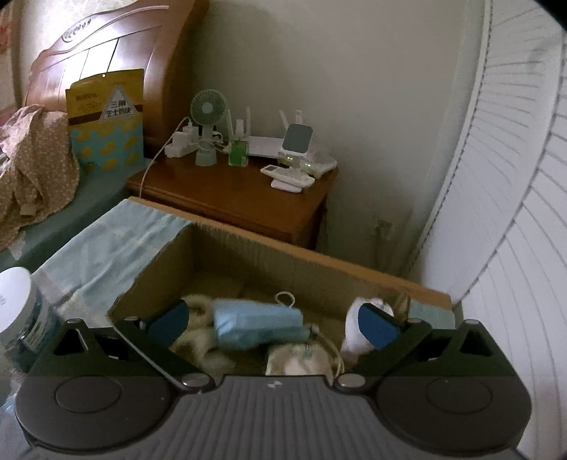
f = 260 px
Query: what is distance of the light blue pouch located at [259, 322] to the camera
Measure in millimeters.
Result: 216
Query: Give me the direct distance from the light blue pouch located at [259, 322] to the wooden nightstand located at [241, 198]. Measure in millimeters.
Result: 394
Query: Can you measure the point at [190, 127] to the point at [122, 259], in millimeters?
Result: 561
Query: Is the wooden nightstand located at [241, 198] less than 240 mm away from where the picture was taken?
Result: no
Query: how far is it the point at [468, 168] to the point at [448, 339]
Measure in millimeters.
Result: 618
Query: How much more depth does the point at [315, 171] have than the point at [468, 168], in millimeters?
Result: 177
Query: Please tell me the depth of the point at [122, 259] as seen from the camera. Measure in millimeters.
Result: 314
